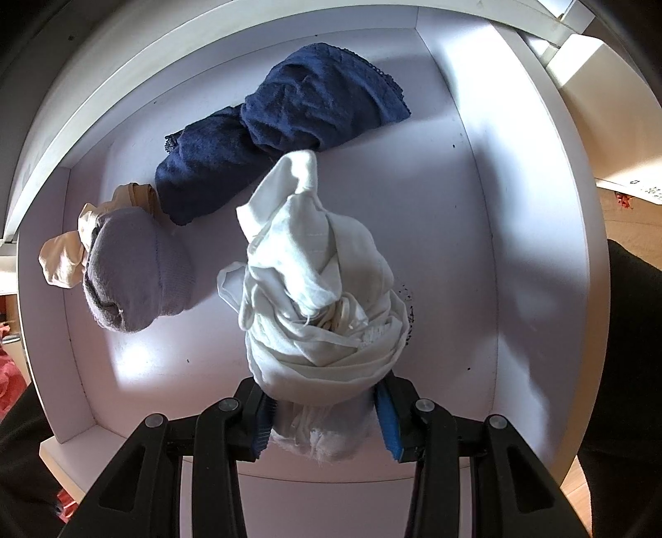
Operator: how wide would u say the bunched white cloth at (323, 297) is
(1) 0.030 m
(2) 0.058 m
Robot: 2
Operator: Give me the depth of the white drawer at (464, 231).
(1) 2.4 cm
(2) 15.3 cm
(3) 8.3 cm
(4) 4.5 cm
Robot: 2
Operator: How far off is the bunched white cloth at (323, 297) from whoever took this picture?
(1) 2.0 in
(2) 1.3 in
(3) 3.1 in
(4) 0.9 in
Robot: 3
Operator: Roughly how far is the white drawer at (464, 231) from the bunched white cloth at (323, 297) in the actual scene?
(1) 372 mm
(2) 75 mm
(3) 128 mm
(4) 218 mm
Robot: 3
